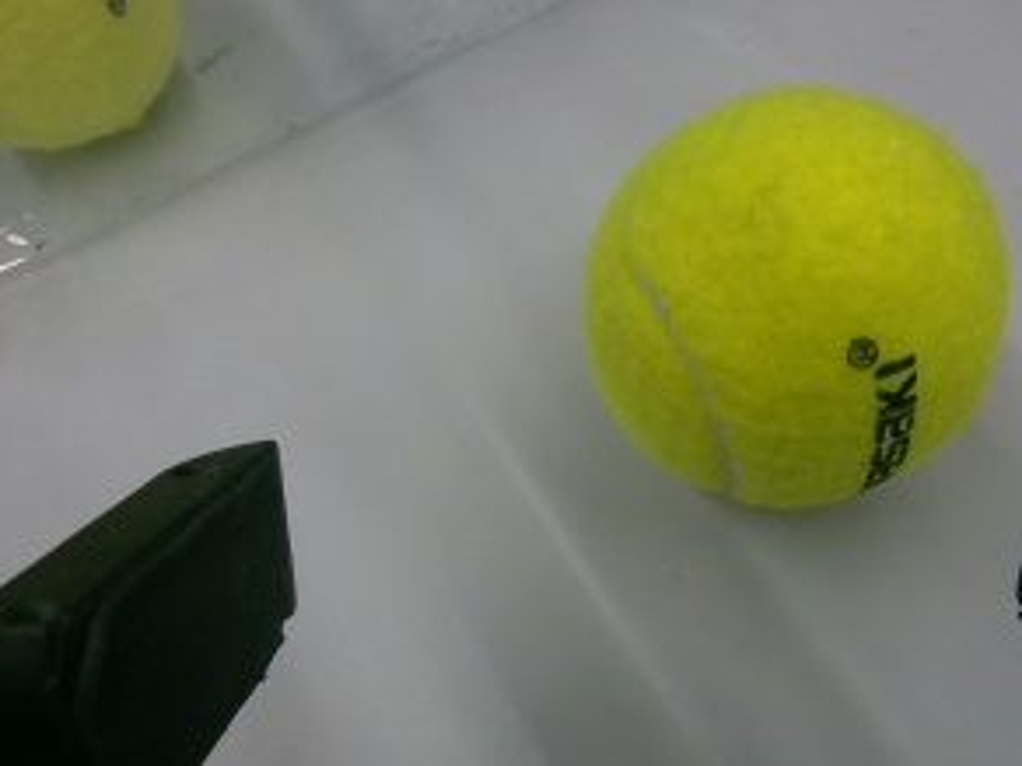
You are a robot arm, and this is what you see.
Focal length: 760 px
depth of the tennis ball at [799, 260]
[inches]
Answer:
3.7 in.
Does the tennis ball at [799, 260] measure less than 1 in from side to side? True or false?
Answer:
False.
